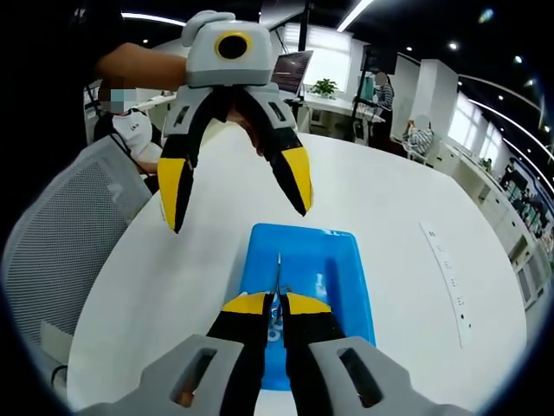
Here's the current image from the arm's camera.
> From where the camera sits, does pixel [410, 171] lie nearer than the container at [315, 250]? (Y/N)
N
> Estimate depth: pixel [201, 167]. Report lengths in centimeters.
39.9
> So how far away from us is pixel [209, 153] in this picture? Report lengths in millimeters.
460
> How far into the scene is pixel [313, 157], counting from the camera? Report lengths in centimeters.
49.7
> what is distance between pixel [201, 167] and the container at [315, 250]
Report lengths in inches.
12.8
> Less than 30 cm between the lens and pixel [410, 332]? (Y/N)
Y
